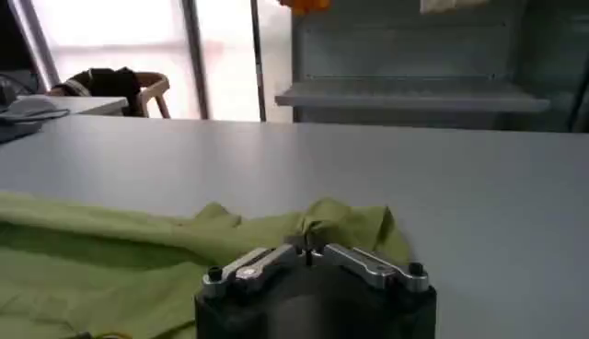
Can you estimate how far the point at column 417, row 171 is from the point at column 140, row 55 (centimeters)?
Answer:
211 centimeters
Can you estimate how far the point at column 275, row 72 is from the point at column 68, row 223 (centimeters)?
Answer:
155 centimeters
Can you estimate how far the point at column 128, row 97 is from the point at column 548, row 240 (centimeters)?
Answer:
202 centimeters
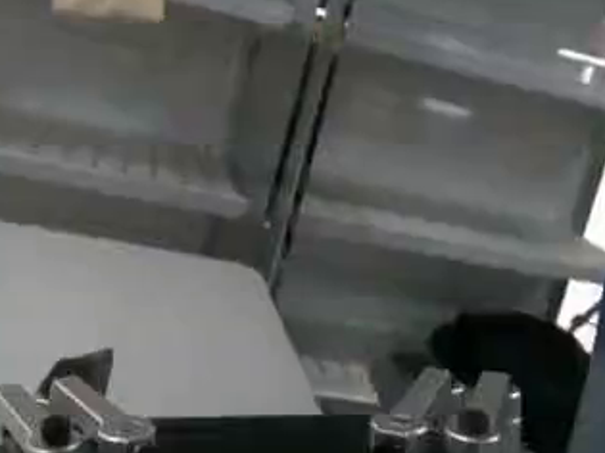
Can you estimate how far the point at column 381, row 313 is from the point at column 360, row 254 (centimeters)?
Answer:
18 centimeters
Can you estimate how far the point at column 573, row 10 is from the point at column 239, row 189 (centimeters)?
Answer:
82 centimeters
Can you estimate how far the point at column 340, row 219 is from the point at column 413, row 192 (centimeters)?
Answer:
39 centimeters
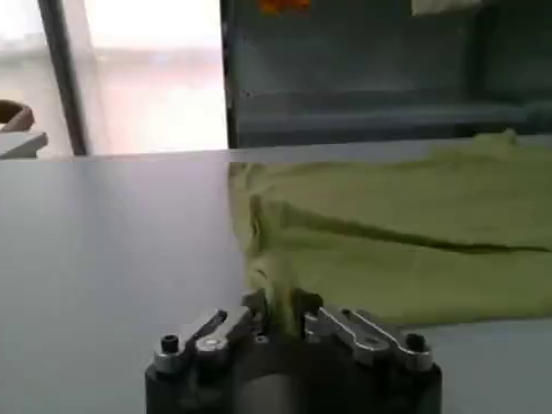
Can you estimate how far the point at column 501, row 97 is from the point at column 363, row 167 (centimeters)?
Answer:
114 centimeters
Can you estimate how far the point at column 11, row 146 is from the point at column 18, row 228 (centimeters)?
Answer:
37 centimeters
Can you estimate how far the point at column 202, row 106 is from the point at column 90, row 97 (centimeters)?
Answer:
49 centimeters
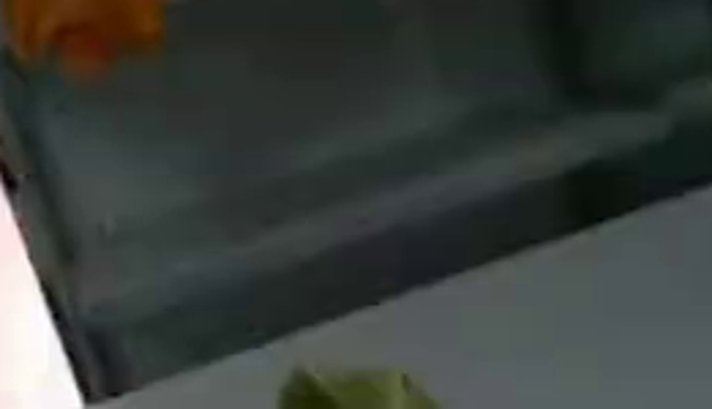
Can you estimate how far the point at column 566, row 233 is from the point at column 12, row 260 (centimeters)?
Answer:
105 centimeters
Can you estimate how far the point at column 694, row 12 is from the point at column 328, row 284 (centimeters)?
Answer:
73 centimeters
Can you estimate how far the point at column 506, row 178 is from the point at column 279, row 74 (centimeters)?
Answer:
47 centimeters
